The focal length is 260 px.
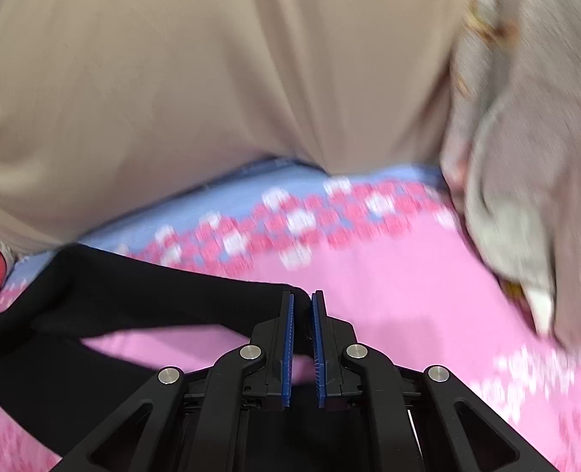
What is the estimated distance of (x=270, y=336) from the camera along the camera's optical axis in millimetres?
91

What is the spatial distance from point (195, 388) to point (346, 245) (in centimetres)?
24.7

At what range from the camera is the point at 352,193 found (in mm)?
348

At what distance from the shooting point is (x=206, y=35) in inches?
7.90

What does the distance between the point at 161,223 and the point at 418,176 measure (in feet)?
1.30

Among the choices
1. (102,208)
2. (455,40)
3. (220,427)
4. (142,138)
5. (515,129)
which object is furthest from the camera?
(102,208)

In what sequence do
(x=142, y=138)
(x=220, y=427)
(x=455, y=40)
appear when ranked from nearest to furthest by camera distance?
(x=220, y=427)
(x=455, y=40)
(x=142, y=138)

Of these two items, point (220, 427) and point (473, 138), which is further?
point (473, 138)

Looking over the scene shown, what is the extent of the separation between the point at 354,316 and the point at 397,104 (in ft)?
0.82

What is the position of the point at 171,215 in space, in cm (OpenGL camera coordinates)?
(-19.1, 3.3, -39.2)

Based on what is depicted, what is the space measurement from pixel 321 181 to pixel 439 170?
179mm

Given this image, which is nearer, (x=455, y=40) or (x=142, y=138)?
(x=455, y=40)

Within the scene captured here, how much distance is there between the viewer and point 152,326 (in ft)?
0.78

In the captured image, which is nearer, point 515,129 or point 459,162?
point 515,129

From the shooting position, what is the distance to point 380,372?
0.07m

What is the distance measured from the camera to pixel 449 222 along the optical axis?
276 mm

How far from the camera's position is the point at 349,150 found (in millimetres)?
334

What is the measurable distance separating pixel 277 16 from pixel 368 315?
30.5 cm

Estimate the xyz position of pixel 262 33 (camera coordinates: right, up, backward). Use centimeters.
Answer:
(-3.1, 20.5, -20.8)

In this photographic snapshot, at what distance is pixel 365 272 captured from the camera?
10.38 inches

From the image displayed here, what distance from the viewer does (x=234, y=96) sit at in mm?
270

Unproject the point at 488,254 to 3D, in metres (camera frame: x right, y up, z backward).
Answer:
(0.209, -0.020, -0.221)

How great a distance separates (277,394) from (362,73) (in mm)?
300
